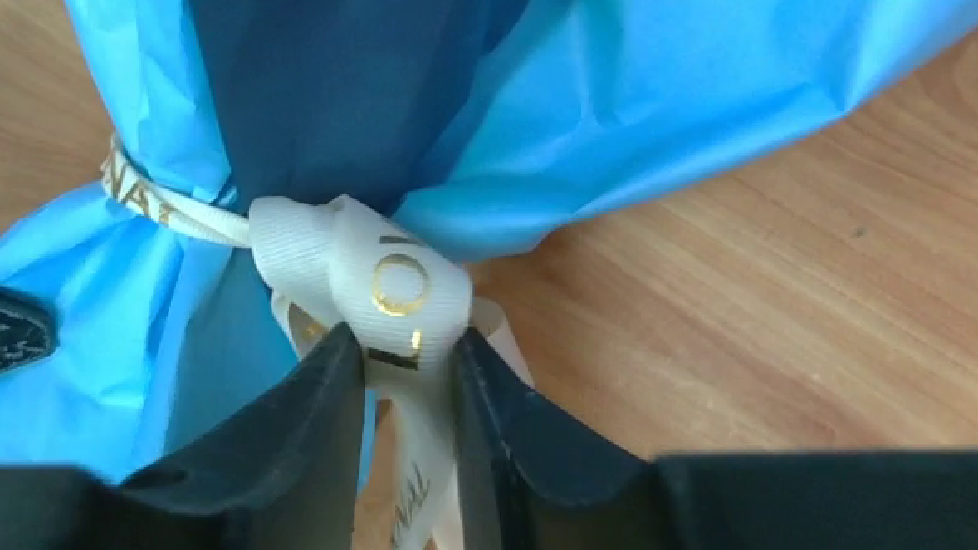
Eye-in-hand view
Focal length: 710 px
Are the gripper fingertips closer than 1 cm to the cream woven ribbon at (374,275)?
no
